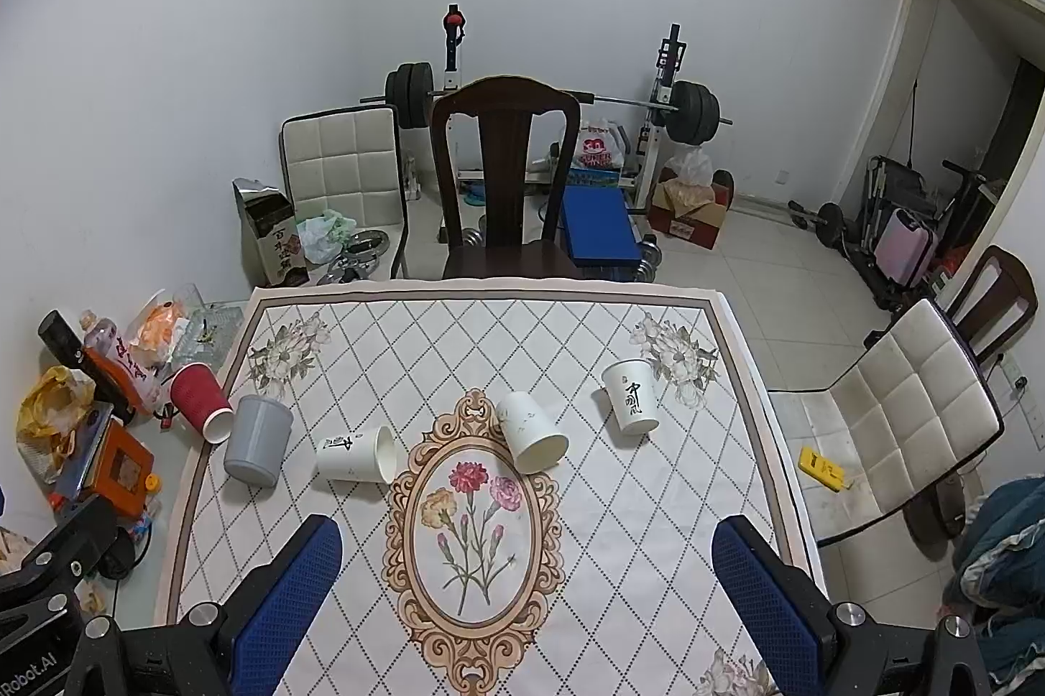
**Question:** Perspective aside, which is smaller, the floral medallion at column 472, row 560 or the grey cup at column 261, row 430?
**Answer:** grey cup

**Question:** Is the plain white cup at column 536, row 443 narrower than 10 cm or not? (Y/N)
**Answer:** Y

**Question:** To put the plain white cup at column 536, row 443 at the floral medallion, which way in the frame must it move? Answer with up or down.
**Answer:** down

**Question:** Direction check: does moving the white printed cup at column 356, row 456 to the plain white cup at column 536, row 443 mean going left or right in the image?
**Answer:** right

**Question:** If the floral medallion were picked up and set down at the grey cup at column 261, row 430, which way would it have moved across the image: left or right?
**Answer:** left

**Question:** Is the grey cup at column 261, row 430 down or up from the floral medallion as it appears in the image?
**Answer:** up

